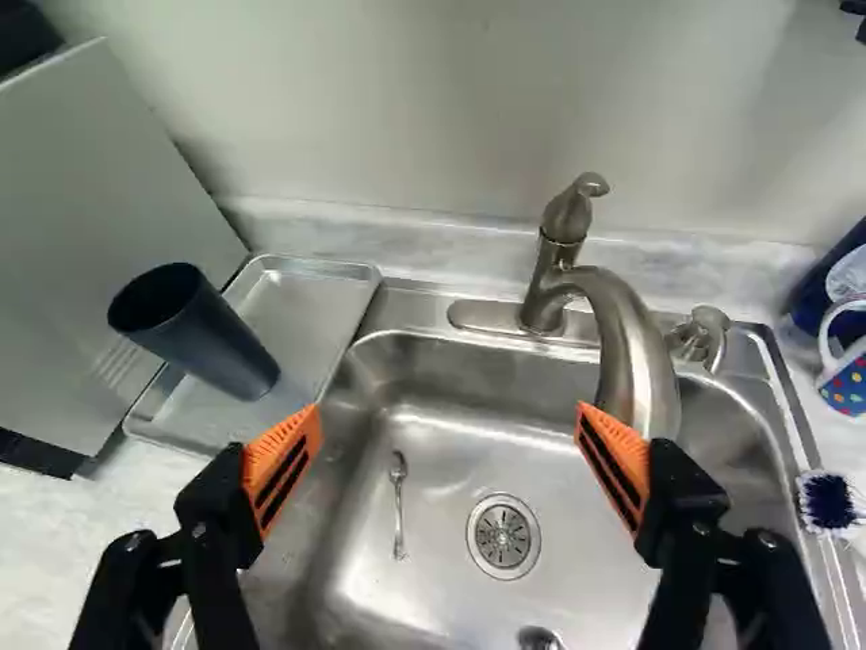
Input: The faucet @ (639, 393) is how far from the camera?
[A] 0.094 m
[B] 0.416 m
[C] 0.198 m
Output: [C] 0.198 m
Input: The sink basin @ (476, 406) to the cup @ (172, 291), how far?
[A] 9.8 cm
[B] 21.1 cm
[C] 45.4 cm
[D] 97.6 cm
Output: [C] 45.4 cm
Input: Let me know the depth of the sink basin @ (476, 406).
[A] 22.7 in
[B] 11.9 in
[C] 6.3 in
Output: [A] 22.7 in
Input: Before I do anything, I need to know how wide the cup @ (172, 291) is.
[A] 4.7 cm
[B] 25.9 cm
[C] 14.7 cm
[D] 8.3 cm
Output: [D] 8.3 cm
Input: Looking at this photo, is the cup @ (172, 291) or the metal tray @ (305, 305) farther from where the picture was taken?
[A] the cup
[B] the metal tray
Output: [B] the metal tray
